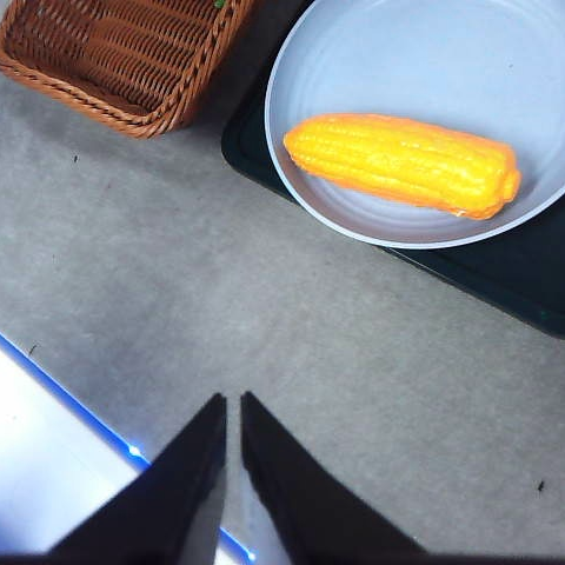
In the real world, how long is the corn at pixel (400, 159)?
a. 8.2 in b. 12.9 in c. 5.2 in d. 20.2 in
c
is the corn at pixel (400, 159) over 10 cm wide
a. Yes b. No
b
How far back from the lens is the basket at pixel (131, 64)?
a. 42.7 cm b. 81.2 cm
a
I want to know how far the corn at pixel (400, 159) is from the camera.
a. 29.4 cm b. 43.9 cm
a
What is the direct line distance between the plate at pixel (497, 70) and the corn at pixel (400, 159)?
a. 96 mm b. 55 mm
a
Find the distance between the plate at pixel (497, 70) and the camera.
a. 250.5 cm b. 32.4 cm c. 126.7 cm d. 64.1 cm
b
